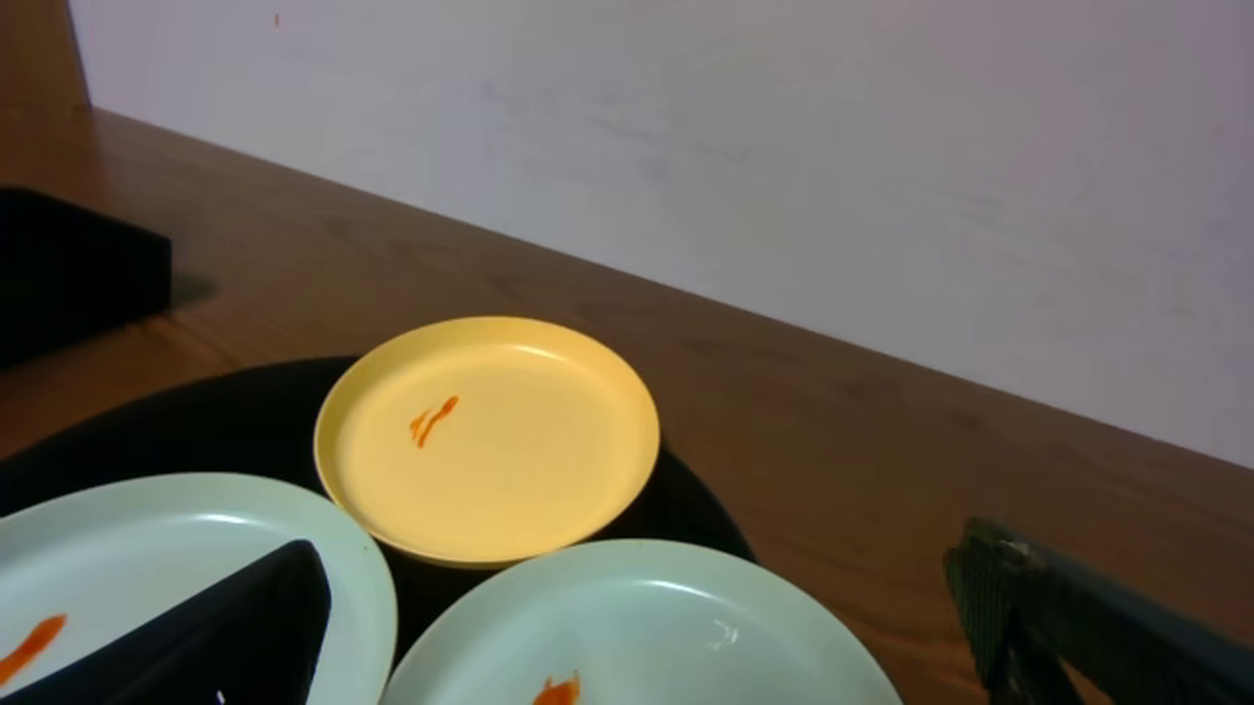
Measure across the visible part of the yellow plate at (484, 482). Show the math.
Physical size ≈ 18.0 cm
Edges: (314, 441), (659, 441)
Size in the image = 659 - 314 = 345 px
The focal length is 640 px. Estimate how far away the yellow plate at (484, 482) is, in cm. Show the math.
Distance from the camera = focal length · physical size / size in the image = 640 · 18.0 / 345 = 33.4 cm
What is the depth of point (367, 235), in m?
0.639
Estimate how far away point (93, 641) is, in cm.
23.8
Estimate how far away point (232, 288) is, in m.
0.504
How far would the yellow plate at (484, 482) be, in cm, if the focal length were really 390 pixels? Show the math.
Distance from the camera = focal length · physical size / size in the image = 390 · 18.0 / 345 = 20.3 cm
